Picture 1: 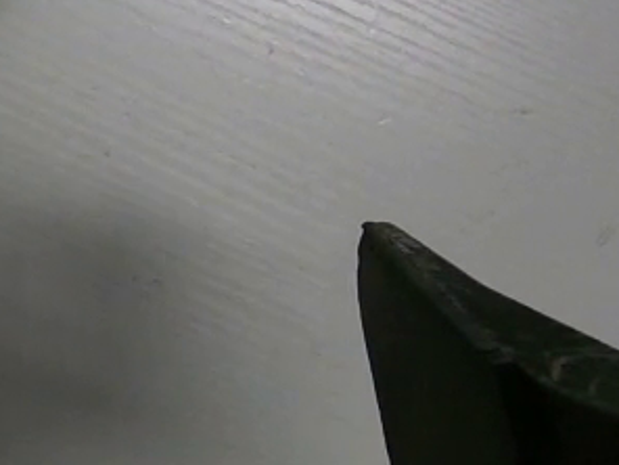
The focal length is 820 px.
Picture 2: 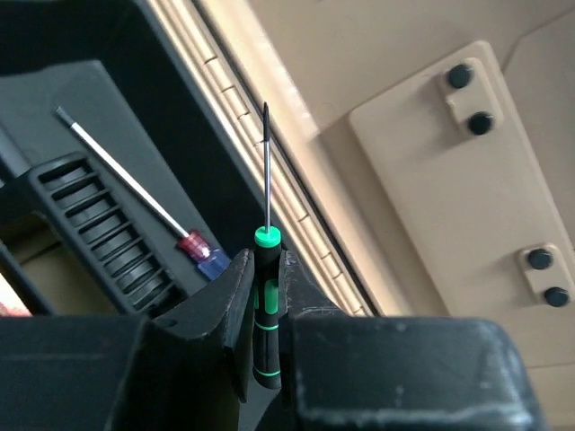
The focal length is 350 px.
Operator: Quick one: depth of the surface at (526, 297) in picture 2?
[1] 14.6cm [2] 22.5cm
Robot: 2
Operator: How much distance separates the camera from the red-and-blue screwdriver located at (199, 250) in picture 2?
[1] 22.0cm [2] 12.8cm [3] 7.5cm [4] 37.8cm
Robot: 1
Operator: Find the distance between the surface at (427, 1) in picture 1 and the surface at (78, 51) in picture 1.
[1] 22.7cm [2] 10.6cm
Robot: 2
